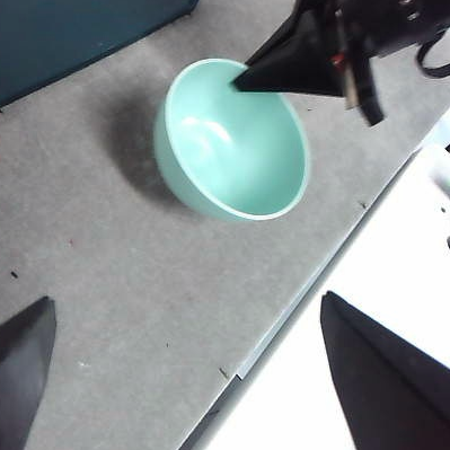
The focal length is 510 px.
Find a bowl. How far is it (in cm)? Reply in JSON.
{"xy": [232, 158], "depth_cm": 42.4}
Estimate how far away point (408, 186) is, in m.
0.523
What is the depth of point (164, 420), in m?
0.333
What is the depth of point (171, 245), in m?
0.388
